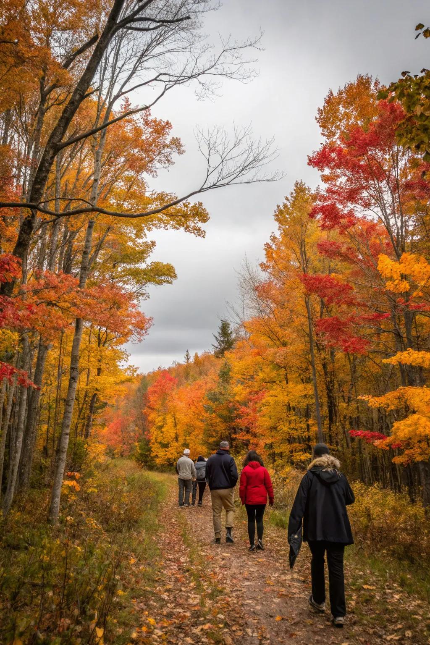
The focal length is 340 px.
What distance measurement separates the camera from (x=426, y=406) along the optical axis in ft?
24.7

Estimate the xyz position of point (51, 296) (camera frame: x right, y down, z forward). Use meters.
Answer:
(-2.97, -0.48, 6.19)

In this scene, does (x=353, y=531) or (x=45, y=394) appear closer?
(x=353, y=531)

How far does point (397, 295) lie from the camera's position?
1175 cm

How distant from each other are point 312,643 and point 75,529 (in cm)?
489

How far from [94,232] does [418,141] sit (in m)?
11.4

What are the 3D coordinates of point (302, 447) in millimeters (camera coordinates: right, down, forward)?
(4191, 6028, 16422)

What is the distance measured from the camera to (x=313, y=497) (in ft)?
13.6

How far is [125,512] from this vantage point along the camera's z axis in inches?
321

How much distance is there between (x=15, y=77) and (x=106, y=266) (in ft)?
27.7

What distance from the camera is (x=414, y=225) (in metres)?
11.3

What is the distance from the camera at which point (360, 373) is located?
811 inches

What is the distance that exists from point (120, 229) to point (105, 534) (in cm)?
999

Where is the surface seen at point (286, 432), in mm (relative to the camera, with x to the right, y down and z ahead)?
(3384, 5241, 16234)

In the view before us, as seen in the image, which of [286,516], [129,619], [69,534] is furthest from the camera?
[286,516]

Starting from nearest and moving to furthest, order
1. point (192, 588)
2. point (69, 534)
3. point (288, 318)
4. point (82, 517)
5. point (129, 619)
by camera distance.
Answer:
point (129, 619) < point (192, 588) < point (69, 534) < point (82, 517) < point (288, 318)

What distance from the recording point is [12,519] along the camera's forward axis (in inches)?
256

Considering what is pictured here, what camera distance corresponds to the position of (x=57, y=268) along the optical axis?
43.2 feet

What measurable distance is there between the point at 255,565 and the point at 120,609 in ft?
8.44

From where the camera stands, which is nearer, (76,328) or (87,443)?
(76,328)

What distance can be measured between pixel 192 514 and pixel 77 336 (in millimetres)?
6975

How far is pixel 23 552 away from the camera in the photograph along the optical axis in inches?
201
